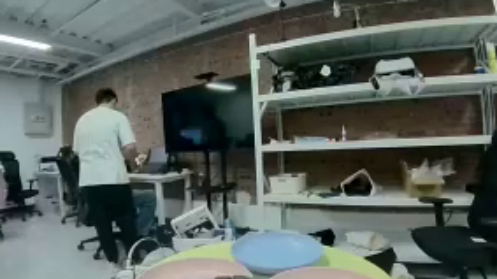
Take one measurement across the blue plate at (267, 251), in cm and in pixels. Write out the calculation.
True span ≈ 24.8 cm
Opposite edges: (232, 253), (322, 253)
Span in pixels = 322 - 232 = 90 px
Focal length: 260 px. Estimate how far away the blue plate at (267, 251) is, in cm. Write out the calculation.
Distance = focal length × true span / span in pixels = 260 × 24.8 / 90 = 71.6 cm
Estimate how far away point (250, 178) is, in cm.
295.9
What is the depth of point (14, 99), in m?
4.22
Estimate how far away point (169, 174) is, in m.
2.96
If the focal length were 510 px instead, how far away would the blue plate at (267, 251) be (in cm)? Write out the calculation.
Distance = focal length × true span / span in pixels = 510 × 24.8 / 90 = 140.5 cm
